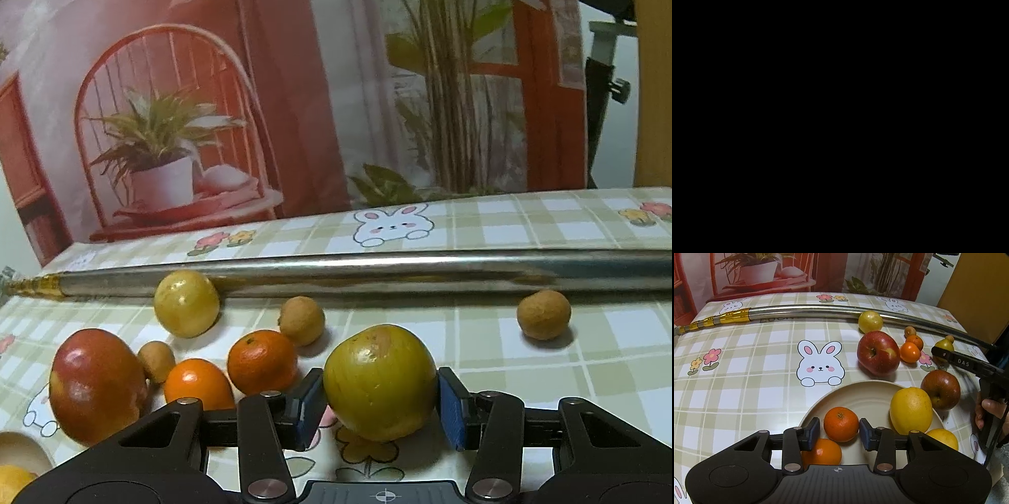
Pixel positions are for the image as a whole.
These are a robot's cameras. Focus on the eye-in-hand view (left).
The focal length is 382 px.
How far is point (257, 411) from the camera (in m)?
0.086
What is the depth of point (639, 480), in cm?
5.0
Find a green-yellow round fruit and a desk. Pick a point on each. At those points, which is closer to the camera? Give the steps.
Green-yellow round fruit: at (379, 383), depth ~ 11.6 cm
Desk: at (628, 391), depth ~ 15.3 cm
Depths: 11.6 < 15.3
Answer: green-yellow round fruit
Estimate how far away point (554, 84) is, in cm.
47.5
